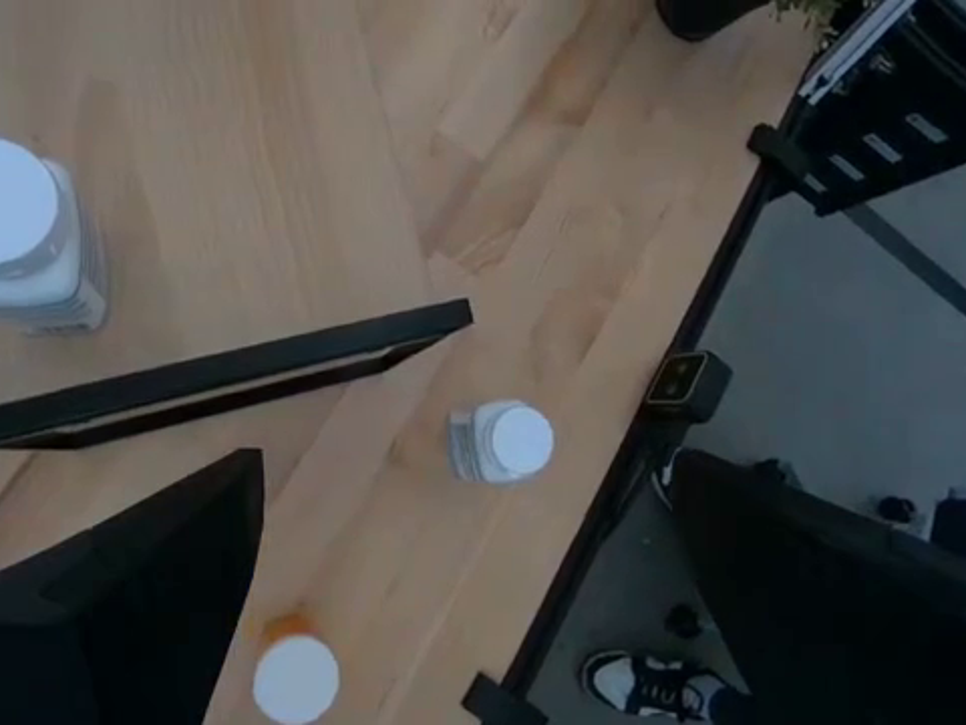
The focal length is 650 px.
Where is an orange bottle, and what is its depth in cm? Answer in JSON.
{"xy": [296, 681], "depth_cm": 34.9}
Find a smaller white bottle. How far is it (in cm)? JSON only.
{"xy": [500, 442], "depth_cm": 37.9}
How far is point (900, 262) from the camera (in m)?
1.708
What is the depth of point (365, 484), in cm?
43.7
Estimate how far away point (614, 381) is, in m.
0.498
